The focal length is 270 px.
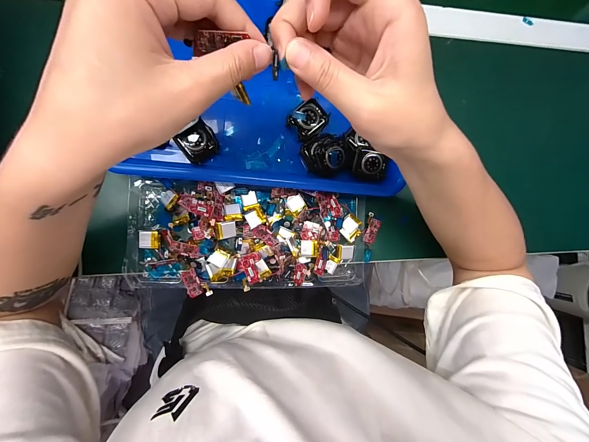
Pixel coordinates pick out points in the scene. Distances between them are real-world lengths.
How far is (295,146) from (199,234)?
0.474 ft

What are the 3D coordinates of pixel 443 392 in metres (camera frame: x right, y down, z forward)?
(0.121, 0.139, 0.217)

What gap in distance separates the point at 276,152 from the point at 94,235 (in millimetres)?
221

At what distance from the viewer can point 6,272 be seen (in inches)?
7.16

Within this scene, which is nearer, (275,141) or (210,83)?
(210,83)

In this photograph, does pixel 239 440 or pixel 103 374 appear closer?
pixel 239 440

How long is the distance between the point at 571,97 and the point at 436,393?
1.515 ft

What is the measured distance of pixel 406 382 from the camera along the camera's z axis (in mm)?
240

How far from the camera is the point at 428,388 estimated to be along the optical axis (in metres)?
0.227

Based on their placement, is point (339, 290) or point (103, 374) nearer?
point (339, 290)

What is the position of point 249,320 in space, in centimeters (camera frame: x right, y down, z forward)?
(-6.5, 14.2, 38.4)

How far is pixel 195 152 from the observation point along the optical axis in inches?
11.14

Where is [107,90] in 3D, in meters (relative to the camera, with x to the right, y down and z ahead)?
(-0.076, -0.053, 0.109)

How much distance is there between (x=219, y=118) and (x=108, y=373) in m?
0.744

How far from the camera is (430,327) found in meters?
0.302

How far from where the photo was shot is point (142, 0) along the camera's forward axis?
0.344 ft

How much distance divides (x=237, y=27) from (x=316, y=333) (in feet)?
1.022

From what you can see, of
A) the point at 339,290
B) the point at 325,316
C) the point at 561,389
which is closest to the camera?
the point at 561,389

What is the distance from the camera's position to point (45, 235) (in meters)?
0.170

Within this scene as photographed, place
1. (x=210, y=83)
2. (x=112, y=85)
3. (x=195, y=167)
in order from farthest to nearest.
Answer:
(x=195, y=167) → (x=210, y=83) → (x=112, y=85)

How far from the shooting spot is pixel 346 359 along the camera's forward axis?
0.282 metres

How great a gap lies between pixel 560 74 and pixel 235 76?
499 mm

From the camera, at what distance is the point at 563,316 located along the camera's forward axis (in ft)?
3.008
